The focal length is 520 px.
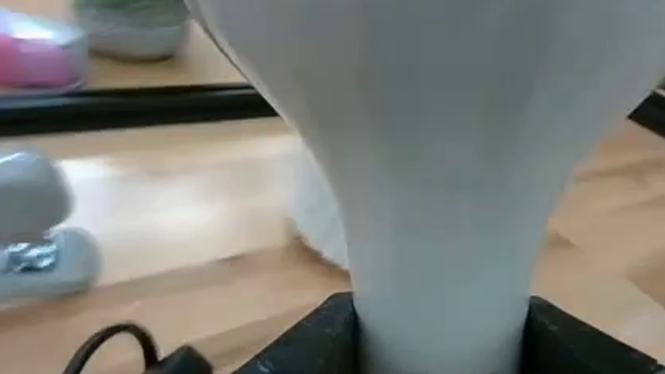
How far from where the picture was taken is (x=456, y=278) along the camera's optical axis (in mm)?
81

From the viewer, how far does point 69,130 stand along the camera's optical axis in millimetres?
334

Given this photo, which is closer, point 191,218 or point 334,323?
point 334,323

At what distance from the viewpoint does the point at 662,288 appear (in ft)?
0.964

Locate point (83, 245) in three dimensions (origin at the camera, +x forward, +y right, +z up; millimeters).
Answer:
(237, -110, -26)

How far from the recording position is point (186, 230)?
0.902 feet

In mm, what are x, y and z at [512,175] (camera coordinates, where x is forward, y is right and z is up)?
(73, 26, 2)

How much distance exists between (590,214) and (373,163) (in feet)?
1.099

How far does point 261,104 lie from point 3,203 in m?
0.223

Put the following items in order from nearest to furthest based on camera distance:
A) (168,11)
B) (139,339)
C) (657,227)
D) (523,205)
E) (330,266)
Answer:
(523,205), (139,339), (330,266), (657,227), (168,11)

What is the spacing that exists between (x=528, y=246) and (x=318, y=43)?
1.81 inches

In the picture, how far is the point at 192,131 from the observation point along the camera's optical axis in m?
0.363

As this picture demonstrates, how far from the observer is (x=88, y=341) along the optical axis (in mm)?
202

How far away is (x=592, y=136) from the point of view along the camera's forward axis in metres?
0.073

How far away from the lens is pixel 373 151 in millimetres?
75

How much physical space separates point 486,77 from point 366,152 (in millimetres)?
20

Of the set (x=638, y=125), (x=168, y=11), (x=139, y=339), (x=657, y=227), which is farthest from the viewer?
(x=638, y=125)

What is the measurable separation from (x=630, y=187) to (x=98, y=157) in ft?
1.295

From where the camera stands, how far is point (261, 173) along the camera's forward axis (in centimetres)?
33.3

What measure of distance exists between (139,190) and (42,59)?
0.145m

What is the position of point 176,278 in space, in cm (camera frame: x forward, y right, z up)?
(24.4, -7.2, -4.3)

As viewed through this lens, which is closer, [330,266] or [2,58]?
[330,266]

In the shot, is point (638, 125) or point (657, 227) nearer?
point (657, 227)
